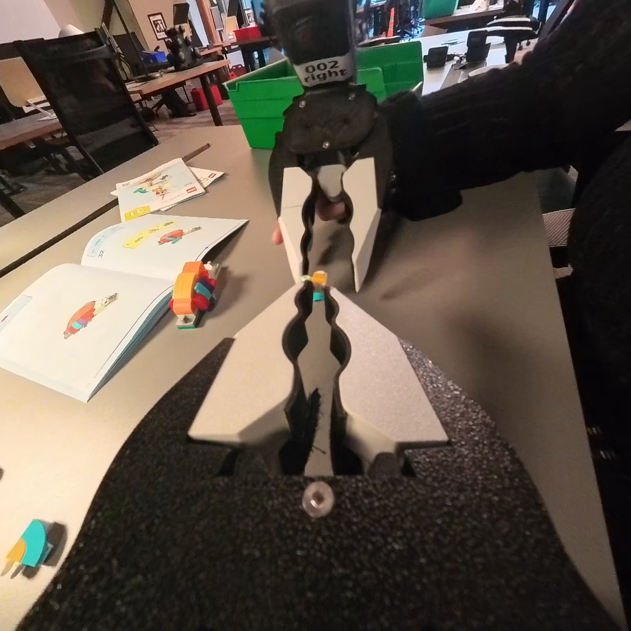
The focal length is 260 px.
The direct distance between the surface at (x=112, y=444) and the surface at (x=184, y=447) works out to 158 mm.
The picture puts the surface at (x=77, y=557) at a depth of 46 mm.
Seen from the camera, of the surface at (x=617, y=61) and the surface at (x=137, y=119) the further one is the surface at (x=137, y=119).
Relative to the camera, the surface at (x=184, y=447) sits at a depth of 62 mm.
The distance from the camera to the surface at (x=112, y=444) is 172 mm.
